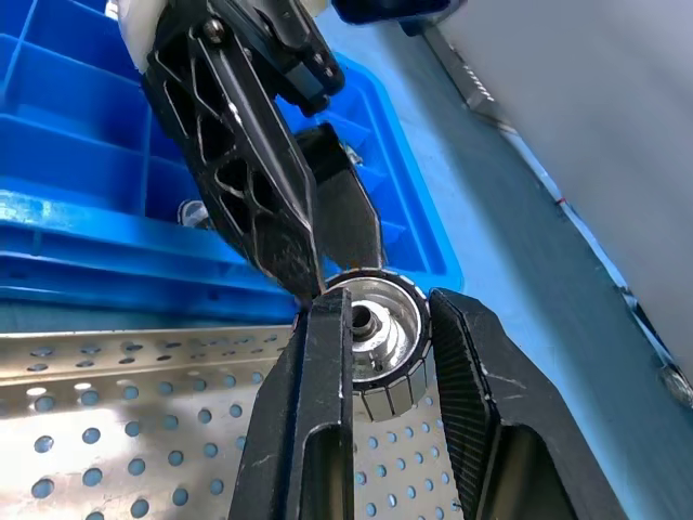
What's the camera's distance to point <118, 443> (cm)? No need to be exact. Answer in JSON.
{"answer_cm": 16}

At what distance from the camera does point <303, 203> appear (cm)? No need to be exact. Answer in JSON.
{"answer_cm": 10}

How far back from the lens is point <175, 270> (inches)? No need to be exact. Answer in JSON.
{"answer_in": 6}

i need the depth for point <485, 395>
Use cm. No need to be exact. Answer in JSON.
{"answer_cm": 6}

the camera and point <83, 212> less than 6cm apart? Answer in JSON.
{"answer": false}

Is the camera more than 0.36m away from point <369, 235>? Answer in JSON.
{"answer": false}

